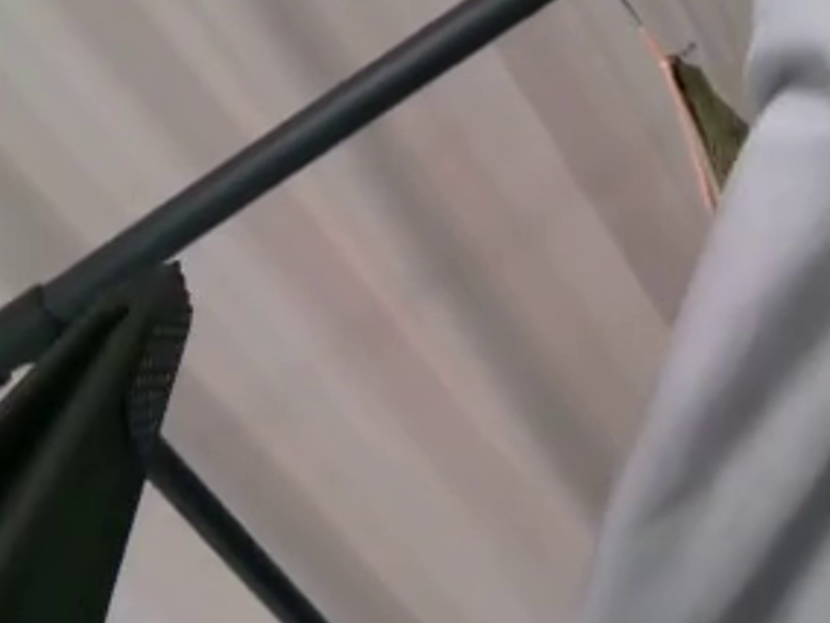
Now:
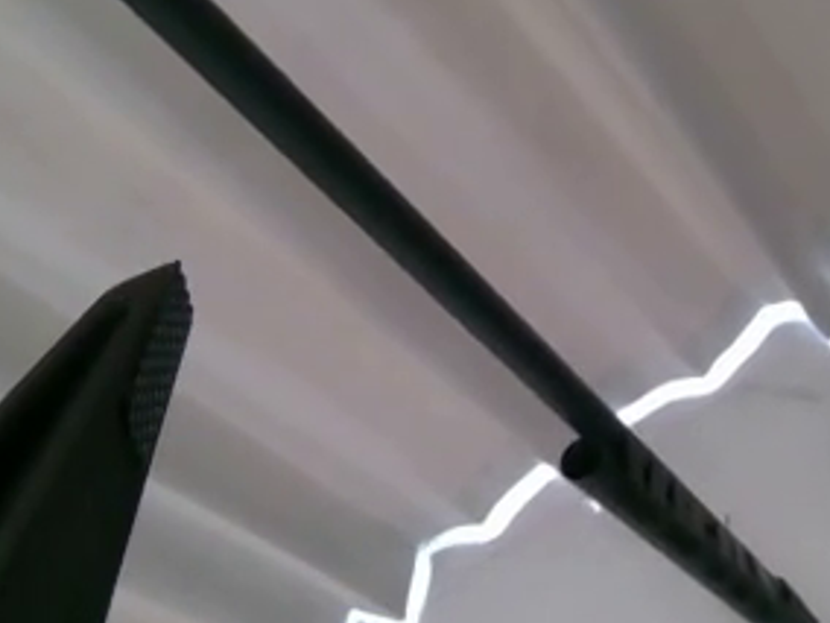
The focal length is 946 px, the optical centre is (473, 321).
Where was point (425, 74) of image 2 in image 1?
[367, 410]
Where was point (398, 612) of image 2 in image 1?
out of view
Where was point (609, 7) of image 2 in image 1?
[522, 370]
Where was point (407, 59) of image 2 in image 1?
[354, 397]
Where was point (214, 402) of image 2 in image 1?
out of view
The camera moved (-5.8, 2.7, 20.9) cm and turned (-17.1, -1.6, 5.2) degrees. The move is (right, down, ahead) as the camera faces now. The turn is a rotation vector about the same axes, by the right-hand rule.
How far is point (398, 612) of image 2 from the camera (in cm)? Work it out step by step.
Same point in image 1: out of view, so can't triangulate
Estimated depth: about 151.9 cm
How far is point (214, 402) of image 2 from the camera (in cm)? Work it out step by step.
Same point in image 1: out of view, so can't triangulate
Estimated depth: about 123.5 cm
